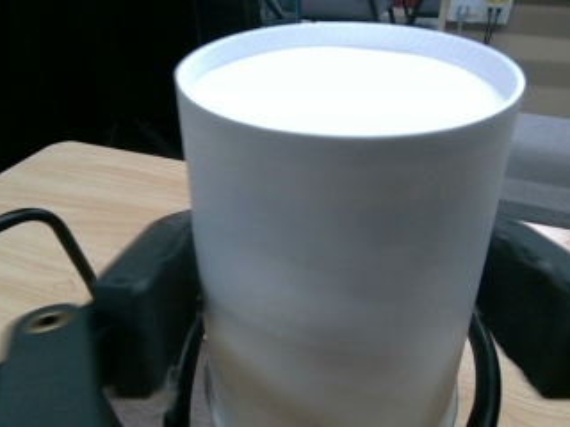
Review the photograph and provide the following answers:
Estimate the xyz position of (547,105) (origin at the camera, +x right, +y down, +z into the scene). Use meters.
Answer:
(0.863, -0.354, 1.224)

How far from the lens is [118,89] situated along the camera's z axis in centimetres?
132.5

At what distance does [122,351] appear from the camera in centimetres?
6.7

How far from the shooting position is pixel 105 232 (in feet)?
1.17

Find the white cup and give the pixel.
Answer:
(344, 178)

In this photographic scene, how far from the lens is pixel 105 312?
0.07 metres

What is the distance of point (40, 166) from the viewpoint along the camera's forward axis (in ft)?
1.50

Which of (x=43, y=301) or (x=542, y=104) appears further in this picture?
(x=542, y=104)

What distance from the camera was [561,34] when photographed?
109.8 cm

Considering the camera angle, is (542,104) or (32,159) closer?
(32,159)

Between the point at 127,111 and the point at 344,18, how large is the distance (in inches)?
85.96

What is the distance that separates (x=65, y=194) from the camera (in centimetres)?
40.9

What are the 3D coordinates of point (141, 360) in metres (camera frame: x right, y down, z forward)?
(-0.024, 0.025, 0.067)

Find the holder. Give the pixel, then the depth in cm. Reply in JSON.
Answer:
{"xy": [13, 221], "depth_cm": 16.9}

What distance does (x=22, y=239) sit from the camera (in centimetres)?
35.6

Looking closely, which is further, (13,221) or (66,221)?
(66,221)

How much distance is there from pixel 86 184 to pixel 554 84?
1363 mm

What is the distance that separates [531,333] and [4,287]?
361 mm

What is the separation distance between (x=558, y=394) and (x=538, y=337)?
11 millimetres
